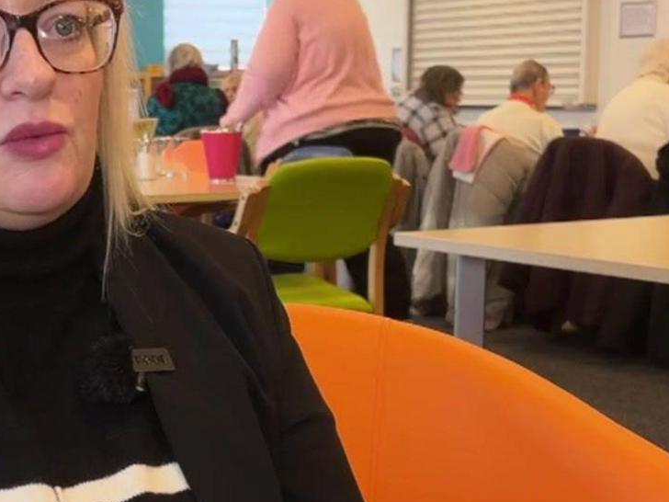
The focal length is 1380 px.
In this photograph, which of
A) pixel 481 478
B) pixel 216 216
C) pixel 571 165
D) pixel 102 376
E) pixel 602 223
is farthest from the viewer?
pixel 571 165

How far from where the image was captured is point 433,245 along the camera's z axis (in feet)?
8.46

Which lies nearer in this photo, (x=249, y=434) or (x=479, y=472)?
(x=249, y=434)

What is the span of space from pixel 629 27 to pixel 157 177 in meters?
6.82

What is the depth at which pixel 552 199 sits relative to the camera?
5.15 metres

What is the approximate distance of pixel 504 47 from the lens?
1083cm

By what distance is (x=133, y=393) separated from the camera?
1.06 m

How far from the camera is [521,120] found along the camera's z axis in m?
5.75

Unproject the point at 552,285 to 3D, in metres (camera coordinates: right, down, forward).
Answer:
(0.84, 0.14, 5.61)

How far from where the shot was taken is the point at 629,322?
530cm

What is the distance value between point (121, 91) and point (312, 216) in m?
2.33

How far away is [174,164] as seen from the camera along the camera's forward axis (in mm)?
4058

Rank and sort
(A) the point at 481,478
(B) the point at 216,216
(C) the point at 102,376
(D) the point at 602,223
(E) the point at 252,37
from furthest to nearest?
(E) the point at 252,37
(B) the point at 216,216
(D) the point at 602,223
(A) the point at 481,478
(C) the point at 102,376

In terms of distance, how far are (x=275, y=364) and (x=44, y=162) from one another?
0.29 meters

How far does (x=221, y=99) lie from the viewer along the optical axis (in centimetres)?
712

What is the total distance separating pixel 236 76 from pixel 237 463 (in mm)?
7337

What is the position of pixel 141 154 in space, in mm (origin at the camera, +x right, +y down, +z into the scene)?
(-524, -262, 3735)

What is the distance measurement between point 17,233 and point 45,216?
0.03 m

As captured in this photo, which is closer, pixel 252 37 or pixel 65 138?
pixel 65 138

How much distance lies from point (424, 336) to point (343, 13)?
9.41 feet

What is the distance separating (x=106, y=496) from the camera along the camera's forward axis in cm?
102

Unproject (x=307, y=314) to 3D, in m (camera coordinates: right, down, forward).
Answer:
(-0.03, 0.08, 1.68)

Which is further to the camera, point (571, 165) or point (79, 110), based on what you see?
point (571, 165)
